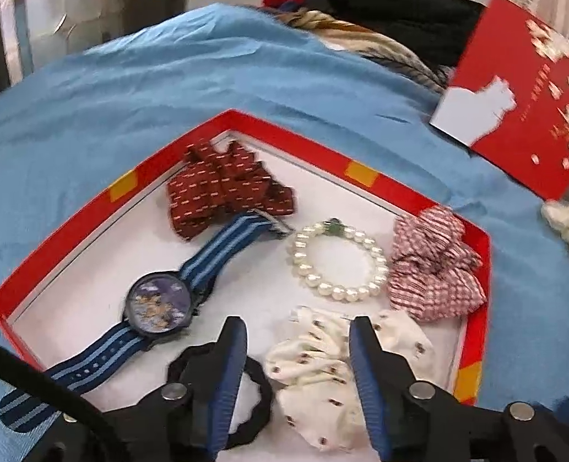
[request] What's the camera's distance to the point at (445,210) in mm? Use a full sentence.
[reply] The camera's distance to the point at (445,210) comes out to 246 mm.
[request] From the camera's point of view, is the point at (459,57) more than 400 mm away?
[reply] yes
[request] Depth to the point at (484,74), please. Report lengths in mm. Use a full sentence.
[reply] Looking through the camera, the point at (484,74) is about 370 mm away.
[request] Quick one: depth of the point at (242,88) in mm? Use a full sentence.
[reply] Measured from the camera, the point at (242,88) is 398 mm away.
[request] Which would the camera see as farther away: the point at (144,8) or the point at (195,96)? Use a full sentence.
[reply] Given the point at (144,8) and the point at (195,96), the farther one from the lens is the point at (144,8).
